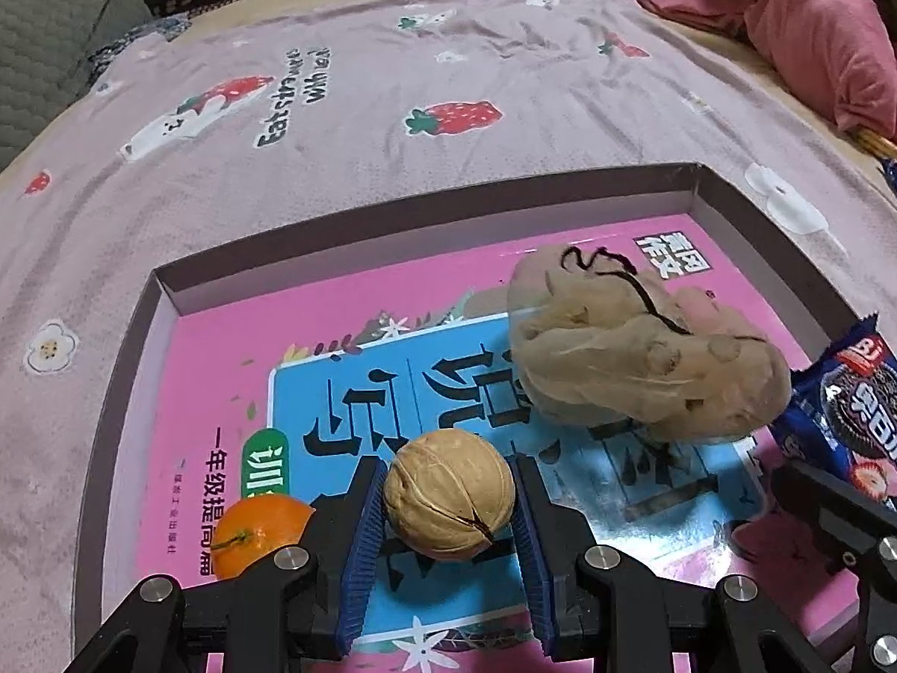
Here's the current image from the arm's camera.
### Reading the picture as a north-up map, is the orange located at column 258, row 534 further south than the pink book?
yes

### Leave the rightmost of the two items and take the other. Which one gets taken, the orange located at column 258, row 534 or the tan walnut?
the orange

### If a level laser beam moves downward across the image from its top, which of the tan walnut or the pink book does it cross first?
the pink book

### Which way do you tap the orange located at column 258, row 534, right or left in this view, to close the gap between it and the tan walnut?
right

### Where should a highlight box go to cover the shallow purple box located at column 161, row 295, left or right?
left

### Which direction of camera yaw, right or left, would bring the pink book closer to the middle of the image?
left

